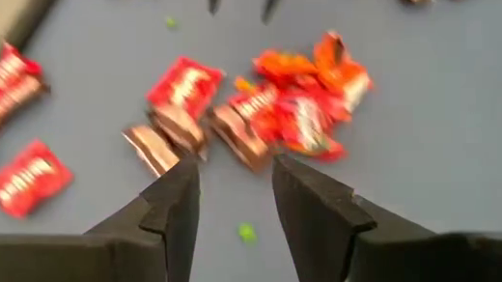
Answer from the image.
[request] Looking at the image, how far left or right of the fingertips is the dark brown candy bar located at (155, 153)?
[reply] left 6.6 centimetres
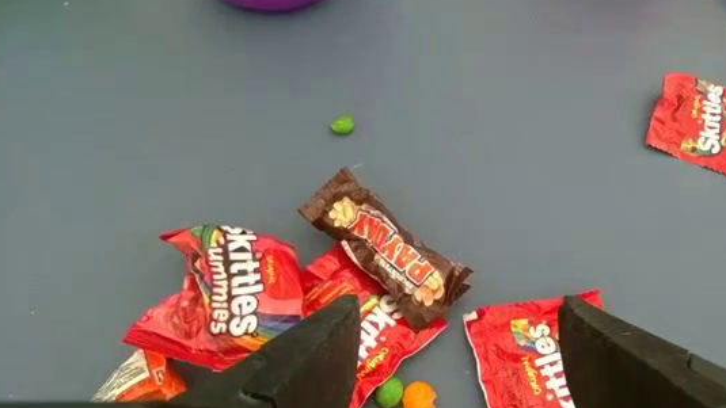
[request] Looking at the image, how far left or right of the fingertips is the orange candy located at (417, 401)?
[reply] left 1.3 centimetres
